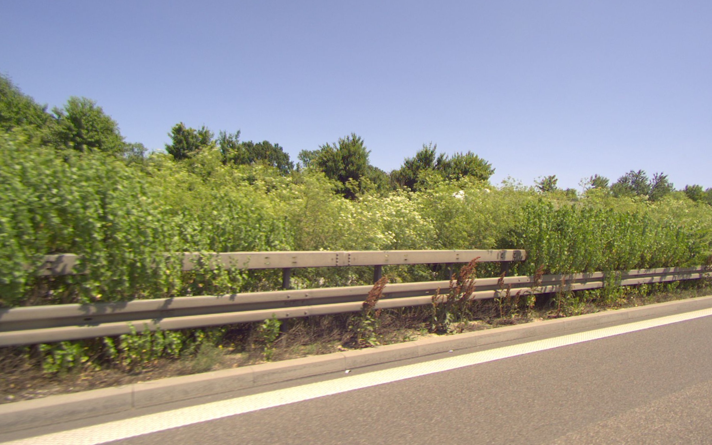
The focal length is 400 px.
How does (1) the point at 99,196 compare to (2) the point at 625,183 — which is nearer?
(1) the point at 99,196

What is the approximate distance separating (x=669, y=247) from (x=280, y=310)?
9.42 m

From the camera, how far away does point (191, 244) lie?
16.0 ft

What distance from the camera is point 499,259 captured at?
21.7 ft

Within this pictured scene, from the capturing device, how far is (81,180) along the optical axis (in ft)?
12.4

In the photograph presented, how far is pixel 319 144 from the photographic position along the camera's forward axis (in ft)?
127

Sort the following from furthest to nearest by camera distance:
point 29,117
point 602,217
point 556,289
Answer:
point 29,117 → point 602,217 → point 556,289

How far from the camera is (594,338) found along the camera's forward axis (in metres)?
5.78

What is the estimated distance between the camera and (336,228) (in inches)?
228

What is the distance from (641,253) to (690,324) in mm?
2091

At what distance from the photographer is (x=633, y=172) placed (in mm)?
65029

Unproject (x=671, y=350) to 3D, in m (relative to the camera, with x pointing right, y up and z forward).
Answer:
(4.20, -1.64, 5.22)

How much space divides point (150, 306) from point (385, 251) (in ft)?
10.7

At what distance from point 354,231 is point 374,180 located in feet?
102

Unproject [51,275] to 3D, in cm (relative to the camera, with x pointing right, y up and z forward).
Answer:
(-277, -47, 367)

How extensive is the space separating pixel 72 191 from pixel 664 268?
1150 centimetres

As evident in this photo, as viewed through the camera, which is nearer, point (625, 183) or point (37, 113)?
point (37, 113)

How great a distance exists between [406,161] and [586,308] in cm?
3418

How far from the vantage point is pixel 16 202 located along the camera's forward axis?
11.6ft

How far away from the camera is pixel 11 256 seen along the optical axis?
327cm

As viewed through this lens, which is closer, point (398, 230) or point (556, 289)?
point (398, 230)

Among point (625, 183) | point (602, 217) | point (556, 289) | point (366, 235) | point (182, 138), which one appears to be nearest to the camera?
point (366, 235)

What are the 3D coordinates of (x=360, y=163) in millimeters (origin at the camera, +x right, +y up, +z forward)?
(437, 5025, 35295)
